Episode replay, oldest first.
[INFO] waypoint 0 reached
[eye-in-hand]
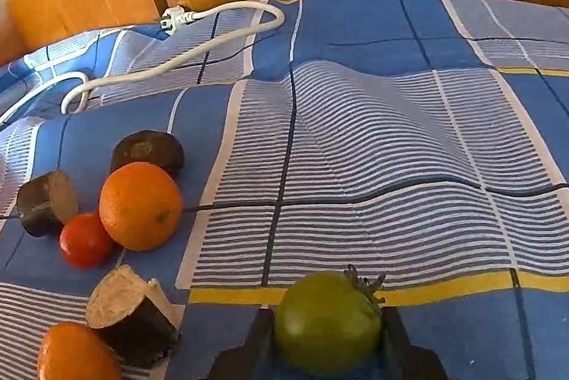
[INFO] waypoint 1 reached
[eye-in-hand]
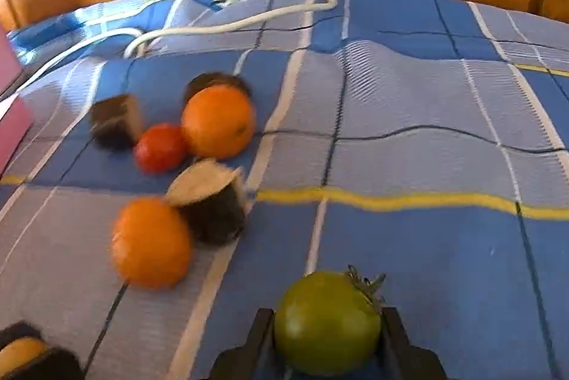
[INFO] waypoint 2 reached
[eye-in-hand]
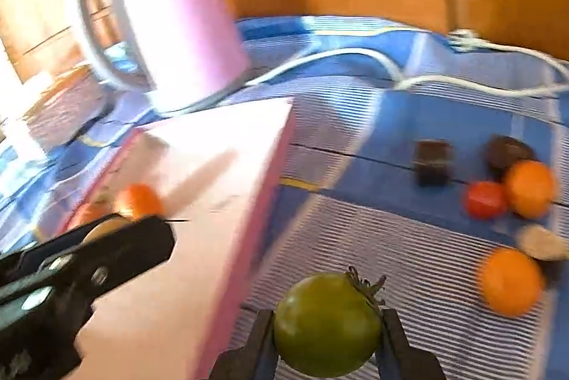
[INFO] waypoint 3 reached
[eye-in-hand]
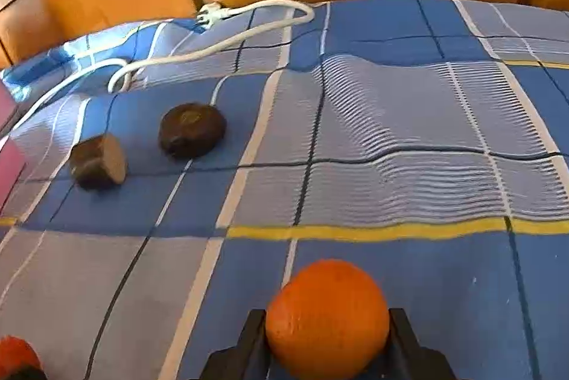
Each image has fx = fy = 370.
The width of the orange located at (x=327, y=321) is four centimetres.
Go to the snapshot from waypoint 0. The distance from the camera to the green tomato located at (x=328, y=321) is ten centimetres.
